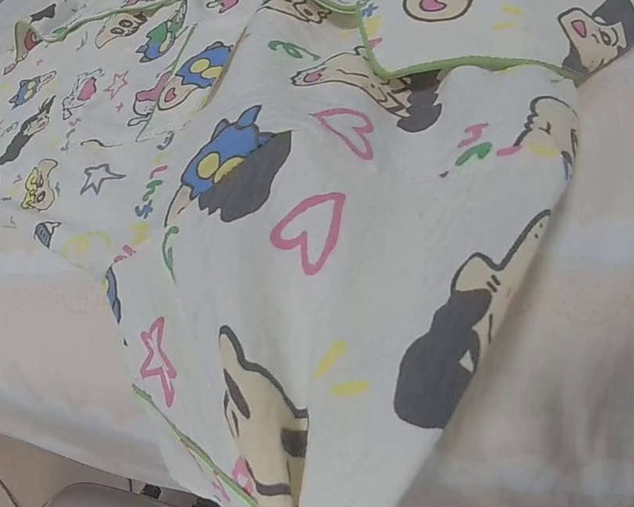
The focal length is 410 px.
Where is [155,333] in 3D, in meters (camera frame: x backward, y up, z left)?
(-0.123, -0.025, 0.052)

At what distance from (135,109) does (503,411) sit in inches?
9.06

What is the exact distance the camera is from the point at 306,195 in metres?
0.109

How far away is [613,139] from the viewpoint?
125mm

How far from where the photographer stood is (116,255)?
15.2cm

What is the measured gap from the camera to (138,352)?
12.5cm

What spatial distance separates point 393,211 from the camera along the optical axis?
0.109m

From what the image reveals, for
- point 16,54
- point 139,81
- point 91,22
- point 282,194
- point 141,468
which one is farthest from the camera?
point 16,54

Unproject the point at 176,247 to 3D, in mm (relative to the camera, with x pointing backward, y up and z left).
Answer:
(-129, 3, 46)

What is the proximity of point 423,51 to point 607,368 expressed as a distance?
125mm

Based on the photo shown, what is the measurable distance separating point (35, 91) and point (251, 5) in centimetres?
22.5

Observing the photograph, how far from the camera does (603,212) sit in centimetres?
11.8

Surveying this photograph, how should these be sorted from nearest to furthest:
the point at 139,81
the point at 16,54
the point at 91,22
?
the point at 139,81
the point at 91,22
the point at 16,54

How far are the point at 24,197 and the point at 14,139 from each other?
9.9 centimetres

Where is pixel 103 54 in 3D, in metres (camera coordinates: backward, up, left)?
(-0.280, 0.158, 0.159)

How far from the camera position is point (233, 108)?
149 millimetres

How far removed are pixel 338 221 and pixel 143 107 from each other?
167 mm

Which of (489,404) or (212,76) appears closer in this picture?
(489,404)

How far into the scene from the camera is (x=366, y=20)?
0.163 metres

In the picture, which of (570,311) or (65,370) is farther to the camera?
(65,370)

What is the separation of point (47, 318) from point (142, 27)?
0.749ft

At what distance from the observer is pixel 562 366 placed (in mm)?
109

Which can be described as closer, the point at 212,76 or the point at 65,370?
the point at 65,370
